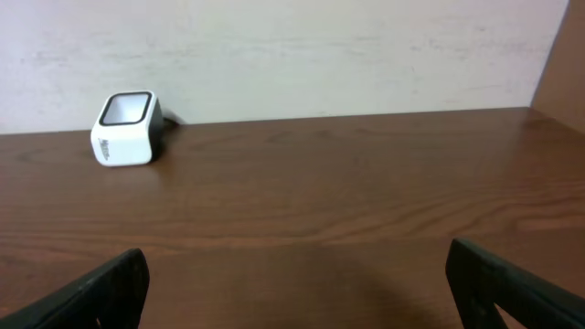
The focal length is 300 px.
the spot at (164, 299) minus the spot at (491, 260) depth - 0.19 m
camera range to the spot at (37, 166) - 0.47 m
real distance the spot at (213, 62) to the spot at (497, 225) - 0.49 m
Euclidean the spot at (553, 196)–the spot at (37, 166) - 0.74 m
camera-to-spot at (506, 115) distance - 0.57 m
distance the spot at (506, 115) to the spot at (491, 260) - 0.63 m
depth to the spot at (213, 62) - 0.53 m
